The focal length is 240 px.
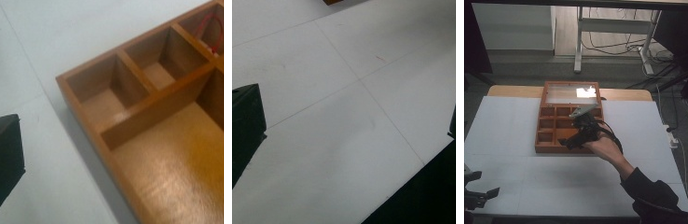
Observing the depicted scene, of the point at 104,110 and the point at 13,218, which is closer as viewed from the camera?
the point at 13,218

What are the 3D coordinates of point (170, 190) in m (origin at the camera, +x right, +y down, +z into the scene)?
(0.050, 0.067, 0.207)

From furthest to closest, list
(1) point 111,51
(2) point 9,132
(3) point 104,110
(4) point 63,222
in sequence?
(3) point 104,110
(1) point 111,51
(4) point 63,222
(2) point 9,132

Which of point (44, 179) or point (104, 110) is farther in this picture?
point (104, 110)

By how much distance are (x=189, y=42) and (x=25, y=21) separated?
0.23 m

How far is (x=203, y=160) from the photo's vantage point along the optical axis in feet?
0.71

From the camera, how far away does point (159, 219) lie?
197 millimetres

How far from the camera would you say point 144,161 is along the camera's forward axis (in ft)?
0.72

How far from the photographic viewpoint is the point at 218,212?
0.644ft

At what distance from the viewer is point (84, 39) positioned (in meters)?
0.30

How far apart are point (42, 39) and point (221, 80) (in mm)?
220

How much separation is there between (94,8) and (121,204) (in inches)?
10.21

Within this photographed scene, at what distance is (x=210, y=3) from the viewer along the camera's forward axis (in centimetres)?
24.7

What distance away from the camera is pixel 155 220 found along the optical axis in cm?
19.7

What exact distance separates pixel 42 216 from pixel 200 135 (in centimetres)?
15.9

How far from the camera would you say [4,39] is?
313mm

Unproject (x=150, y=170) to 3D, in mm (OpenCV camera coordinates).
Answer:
(35, 52, 216)

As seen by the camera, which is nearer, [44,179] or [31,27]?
[44,179]

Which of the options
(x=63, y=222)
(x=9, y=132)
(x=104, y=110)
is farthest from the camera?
(x=104, y=110)

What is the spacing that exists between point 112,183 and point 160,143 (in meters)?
0.06

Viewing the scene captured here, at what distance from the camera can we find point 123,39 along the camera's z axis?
0.991ft

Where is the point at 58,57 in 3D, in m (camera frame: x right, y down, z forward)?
(-0.065, -0.067, 0.293)

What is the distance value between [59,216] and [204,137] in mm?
148
